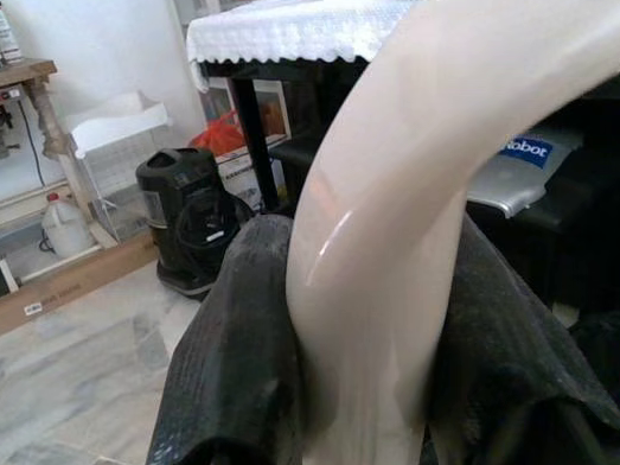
The scene depth at the spot at pixel [269, 292] is 6.7cm.
The estimated depth of the spot at pixel [72, 421] from the camera is 107.8cm.
Checking the spot at pixel [64, 459] against the spot at pixel [573, 172], the one with less depth is the spot at pixel [573, 172].
The z-distance from the camera to the spot at pixel [241, 101] is 139.6cm.
